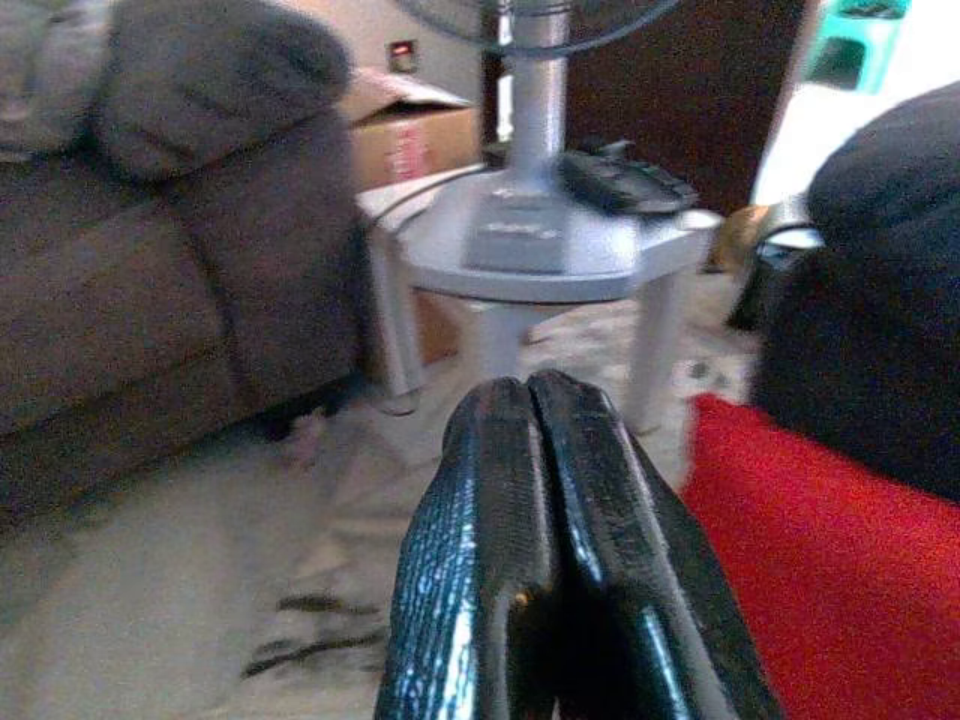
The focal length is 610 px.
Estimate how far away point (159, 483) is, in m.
0.839
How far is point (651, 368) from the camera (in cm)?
81.9
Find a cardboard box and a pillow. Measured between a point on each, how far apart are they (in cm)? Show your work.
Cardboard box: at (411, 128), depth ~ 83.3 cm
Pillow: at (212, 75), depth ~ 57.8 cm
Difference across the image ~ 16.8 cm
Depth difference = 83.3 - 57.8 = 25.5 cm
Total distance = sqrt(difference across the image**2 + depth difference**2) = sqrt(16.8**2 + 25.5**2) = 30.5 cm
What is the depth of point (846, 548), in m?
0.288
